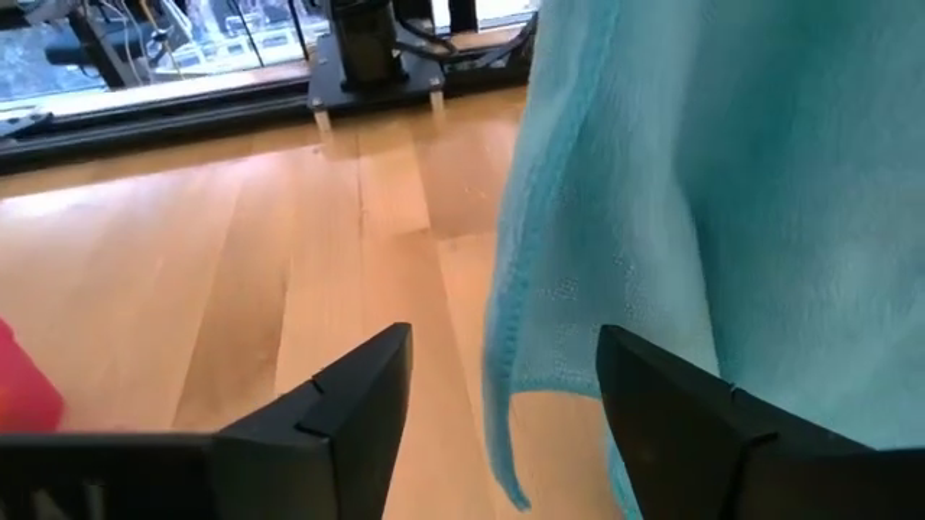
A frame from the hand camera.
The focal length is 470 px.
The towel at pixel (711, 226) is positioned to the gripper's right.
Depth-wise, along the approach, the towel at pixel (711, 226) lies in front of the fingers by 2.6 cm.
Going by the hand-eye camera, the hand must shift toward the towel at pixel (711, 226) up.
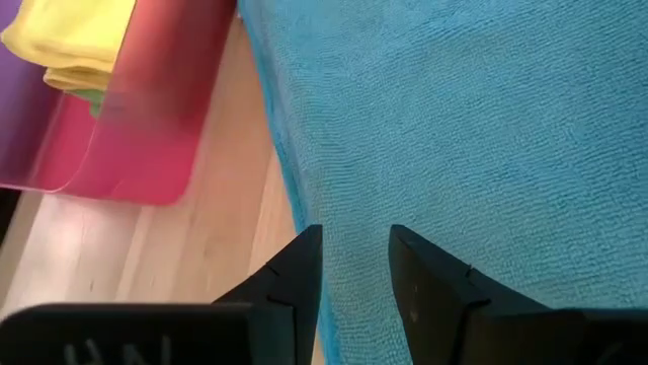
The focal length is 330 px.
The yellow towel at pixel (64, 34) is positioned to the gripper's left.
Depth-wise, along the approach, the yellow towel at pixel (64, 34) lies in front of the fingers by 10.9 cm.
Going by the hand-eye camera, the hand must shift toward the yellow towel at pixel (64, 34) up.
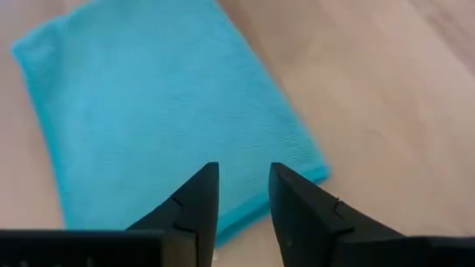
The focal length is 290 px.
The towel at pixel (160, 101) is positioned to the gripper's left.
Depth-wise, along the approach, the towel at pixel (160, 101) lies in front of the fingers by 9.8 cm.
